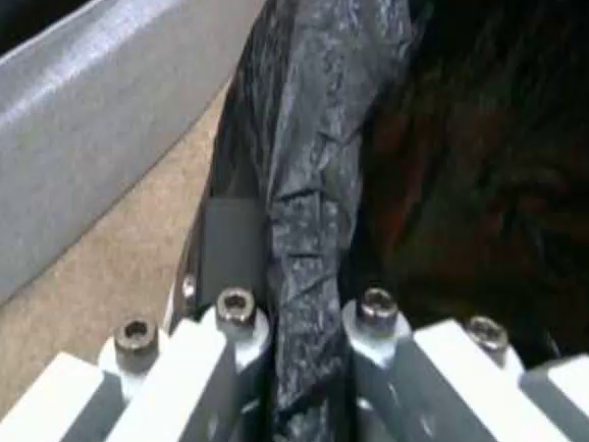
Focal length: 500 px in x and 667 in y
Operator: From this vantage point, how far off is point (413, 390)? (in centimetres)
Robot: Roughly 8.9 centimetres from the viewpoint.
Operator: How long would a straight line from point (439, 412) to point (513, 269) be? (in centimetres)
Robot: 17.7 centimetres or so.
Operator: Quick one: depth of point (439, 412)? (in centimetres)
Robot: I'd say 8.3 centimetres.
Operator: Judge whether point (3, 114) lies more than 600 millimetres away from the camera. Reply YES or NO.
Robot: NO
